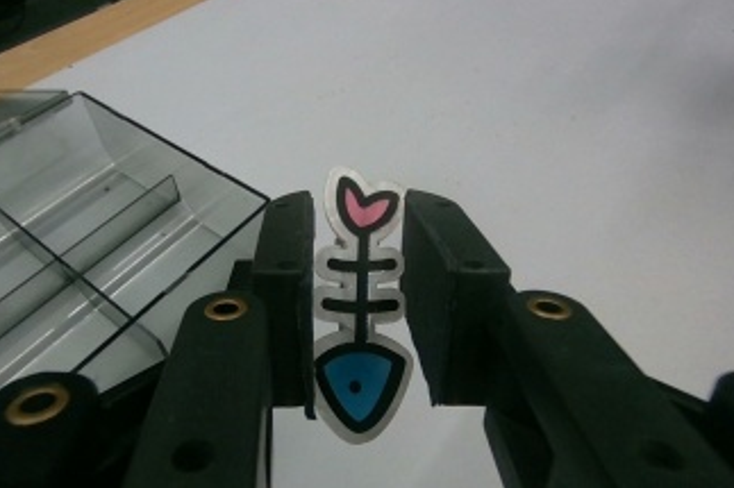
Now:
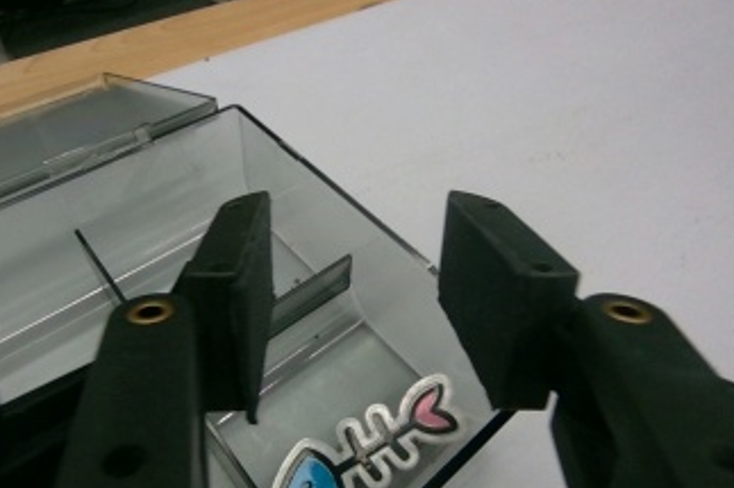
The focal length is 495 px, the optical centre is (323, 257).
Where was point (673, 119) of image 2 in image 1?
[428, 50]
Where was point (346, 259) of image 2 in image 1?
[169, 178]
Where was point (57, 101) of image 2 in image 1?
out of view
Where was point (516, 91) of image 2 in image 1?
[314, 49]
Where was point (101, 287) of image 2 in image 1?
[11, 230]
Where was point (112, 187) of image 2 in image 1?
[1, 162]
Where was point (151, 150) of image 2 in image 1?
[23, 133]
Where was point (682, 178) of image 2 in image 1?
[427, 90]
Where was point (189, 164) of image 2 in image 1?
[55, 139]
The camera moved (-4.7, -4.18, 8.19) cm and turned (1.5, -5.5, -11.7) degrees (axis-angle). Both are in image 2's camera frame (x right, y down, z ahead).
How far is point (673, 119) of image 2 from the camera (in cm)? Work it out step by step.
In image 1: (428, 50)
Lens distortion: small
With the camera's turn undone = (428, 50) rotated by (-1.5, 5.5, 11.7) degrees = (517, 90)
Disparity in x = 517 - 673 = -156 px
Pixels from centre = 517 - 323 = 194 px
Depth = (focal length × move right - pixels from centre × move ahead) / disparity = (495 × (-4.7) - 194 × 8.19) / (-156) = (-2326.5 - 1588.86) / (-156) = -3915.36 / (-156) = 25.1 cm
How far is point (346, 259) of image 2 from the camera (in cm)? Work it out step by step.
In image 1: (169, 178)
Lens distortion: small
With the camera's turn undone = (169, 178) rotated by (-1.5, 5.5, 11.7) degrees = (237, 169)
Disparity in x = 237 - 346 = -109 px
Pixels from centre = 237 - 323 = -86 px
Depth = (focal length × move right - pixels from centre × move ahead) / disparity = (495 × (-4.7) - (-86) × 8.19) / (-109) = (-2326.5 - (-704.34)) / (-109) = -1622.16 / (-109) = 14.9 cm
